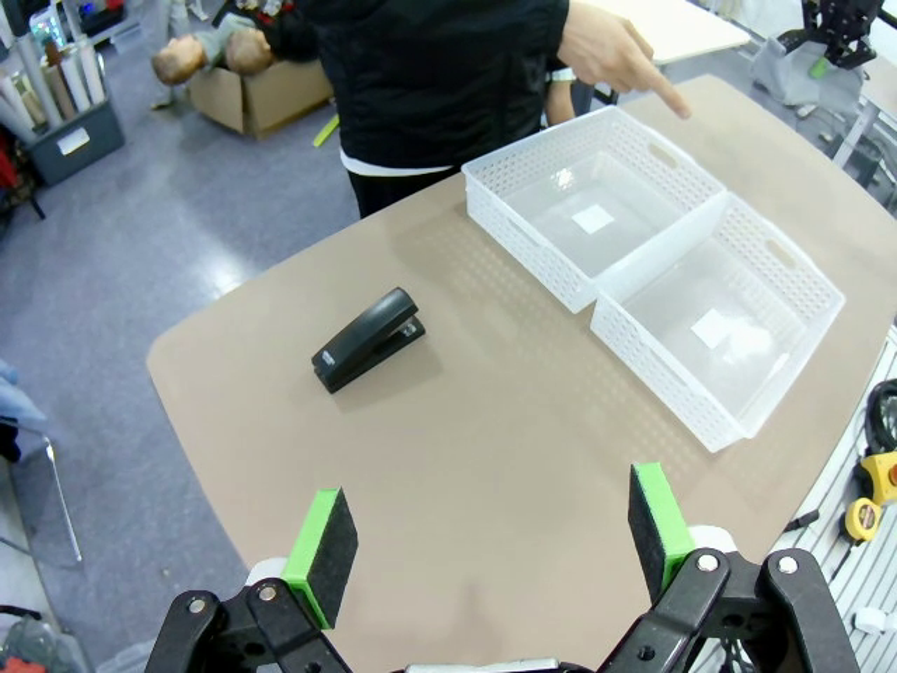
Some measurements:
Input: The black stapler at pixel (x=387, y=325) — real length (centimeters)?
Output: 11.4 centimeters.
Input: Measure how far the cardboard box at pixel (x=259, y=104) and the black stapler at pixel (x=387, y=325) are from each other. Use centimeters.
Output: 197.2 centimeters.
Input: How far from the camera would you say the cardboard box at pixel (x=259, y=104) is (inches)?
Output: 77.2 inches.
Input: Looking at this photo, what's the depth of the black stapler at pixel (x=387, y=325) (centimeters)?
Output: 47.8 centimeters.
